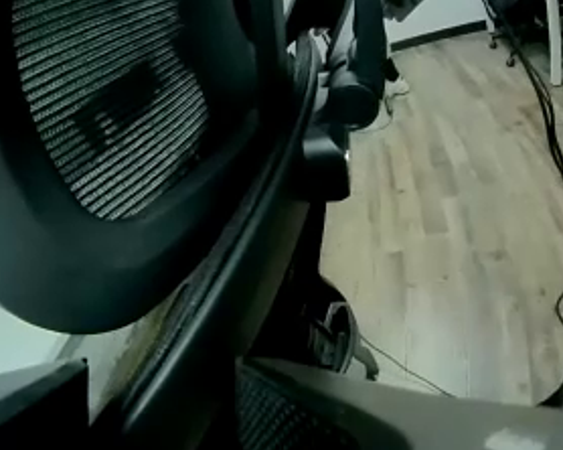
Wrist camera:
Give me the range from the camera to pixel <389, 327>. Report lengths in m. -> About 1.153 metres
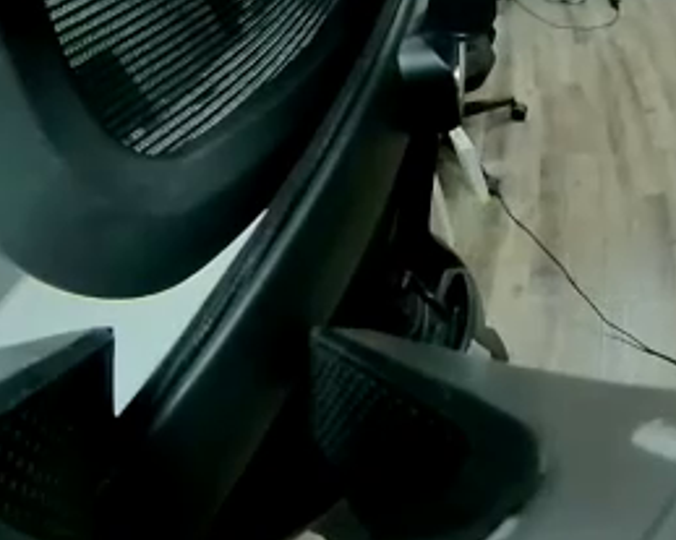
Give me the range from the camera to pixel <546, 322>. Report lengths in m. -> About 1.096 metres
